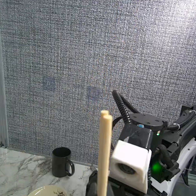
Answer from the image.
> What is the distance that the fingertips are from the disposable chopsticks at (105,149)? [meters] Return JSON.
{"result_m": 0.046}
